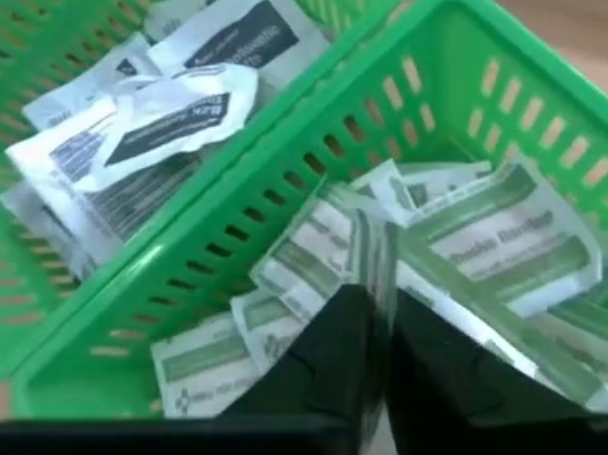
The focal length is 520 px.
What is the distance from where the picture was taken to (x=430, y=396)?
6.7 cm

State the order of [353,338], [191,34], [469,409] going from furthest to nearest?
[191,34], [353,338], [469,409]

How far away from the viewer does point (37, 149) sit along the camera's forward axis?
0.163 meters

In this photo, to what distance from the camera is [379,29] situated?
0.124 meters

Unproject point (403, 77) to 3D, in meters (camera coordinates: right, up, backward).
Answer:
(0.026, 0.039, -0.134)

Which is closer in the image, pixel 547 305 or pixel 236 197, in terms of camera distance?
pixel 547 305

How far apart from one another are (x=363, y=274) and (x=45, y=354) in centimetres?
8.2

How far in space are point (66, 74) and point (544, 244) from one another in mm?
183

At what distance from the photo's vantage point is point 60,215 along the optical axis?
159 millimetres

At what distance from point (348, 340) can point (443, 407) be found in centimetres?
1.9

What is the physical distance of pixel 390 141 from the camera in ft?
0.496

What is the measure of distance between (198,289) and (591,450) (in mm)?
123

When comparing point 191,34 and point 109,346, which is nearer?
point 109,346

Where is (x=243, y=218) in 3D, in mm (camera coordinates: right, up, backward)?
(-16, 2, -136)

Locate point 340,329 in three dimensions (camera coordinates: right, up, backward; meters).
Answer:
(0.006, -0.016, -0.082)

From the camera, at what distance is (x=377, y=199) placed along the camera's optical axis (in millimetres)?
127

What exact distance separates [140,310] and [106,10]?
0.121 meters

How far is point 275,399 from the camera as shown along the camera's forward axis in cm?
6.2

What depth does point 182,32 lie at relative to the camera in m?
0.176

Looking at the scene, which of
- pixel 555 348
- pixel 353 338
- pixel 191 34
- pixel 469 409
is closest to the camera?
pixel 469 409

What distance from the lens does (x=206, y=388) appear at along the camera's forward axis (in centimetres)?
13.4

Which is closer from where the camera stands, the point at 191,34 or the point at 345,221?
the point at 345,221

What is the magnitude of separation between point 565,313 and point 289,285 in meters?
0.068
